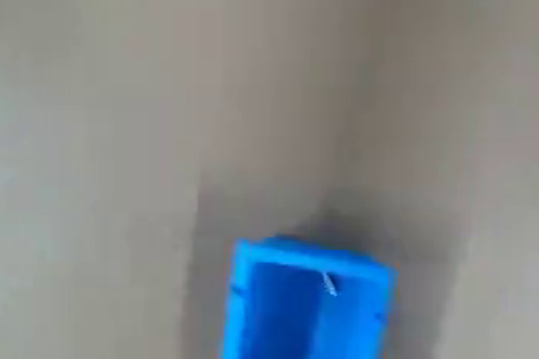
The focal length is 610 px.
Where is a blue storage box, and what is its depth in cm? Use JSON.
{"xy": [309, 306], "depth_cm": 52.5}
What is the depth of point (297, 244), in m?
0.490
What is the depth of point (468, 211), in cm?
51.1
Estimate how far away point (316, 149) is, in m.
0.504
